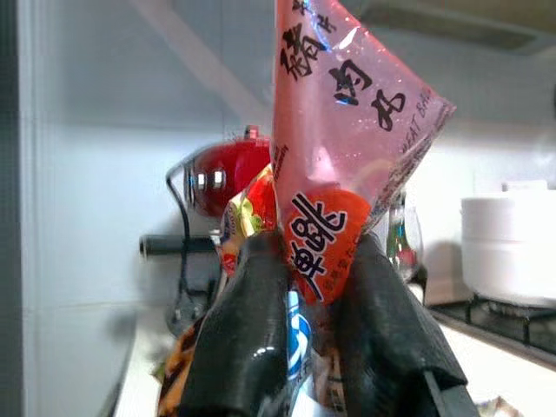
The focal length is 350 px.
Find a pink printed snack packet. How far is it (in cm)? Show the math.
Position in the image: (358, 119)
Endpoints: (271, 149), (423, 154)
Apparent span = √((423 − 271)² + (154 − 149)²) = 152 px
Real span ≈ 3.0 cm
Depth = focal length × real span / apparent span = 350 × 3.0 / 152 = 6.9 cm
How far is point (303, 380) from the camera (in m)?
0.070
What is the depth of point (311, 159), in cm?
6.4
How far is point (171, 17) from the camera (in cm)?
55.0
